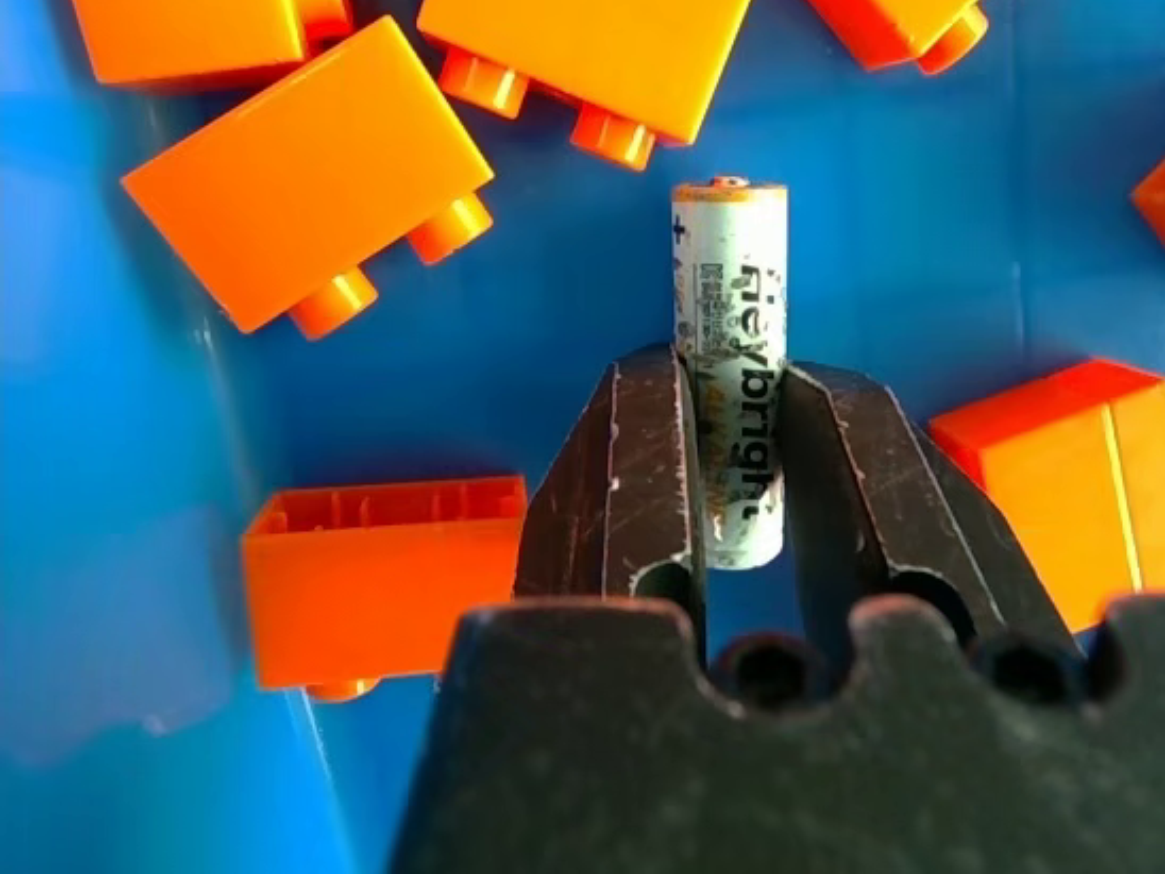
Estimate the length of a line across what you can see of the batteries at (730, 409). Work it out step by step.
True size ≈ 5.0 cm
Edges: (730, 179), (730, 570)
Size in pixels = 570 − 179 = 391 px
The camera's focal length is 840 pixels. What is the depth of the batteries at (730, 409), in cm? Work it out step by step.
Distance from the camera = focal length × true size ÷ size in pixels = 840 × 5.0 ÷ 391 = 10.7 cm
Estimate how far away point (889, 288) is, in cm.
12.8
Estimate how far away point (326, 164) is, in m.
0.095
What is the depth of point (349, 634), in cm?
11.1
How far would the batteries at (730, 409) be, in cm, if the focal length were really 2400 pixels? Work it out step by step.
Distance from the camera = focal length × true size ÷ size in pixels = 2400 × 5.0 ÷ 391 = 30.7 cm
